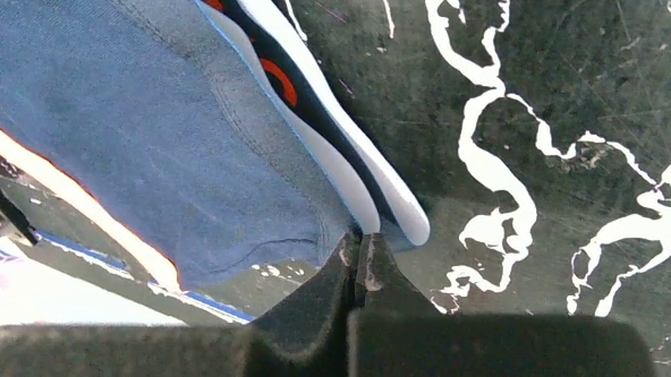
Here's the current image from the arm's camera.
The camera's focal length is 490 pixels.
**Compute the lateral displacement of the blue cloth @ (51, 3) from the center of the fingertips.
(A) right: 9.7 cm
(B) left: 9.7 cm**
(B) left: 9.7 cm

**how much further does the gripper need to advance to be level with the blue cloth @ (51, 3)
(A) 3.2 cm
(B) 6.1 cm**
(B) 6.1 cm

